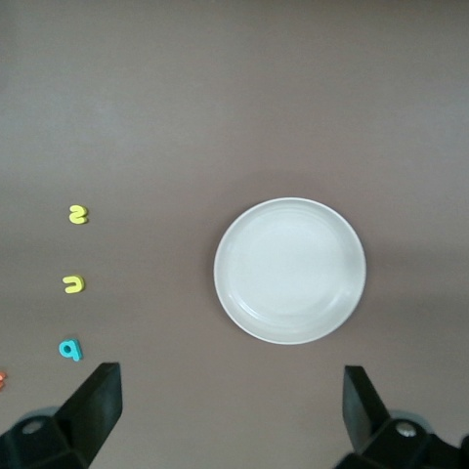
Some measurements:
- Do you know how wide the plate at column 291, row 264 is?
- 19.9 centimetres.
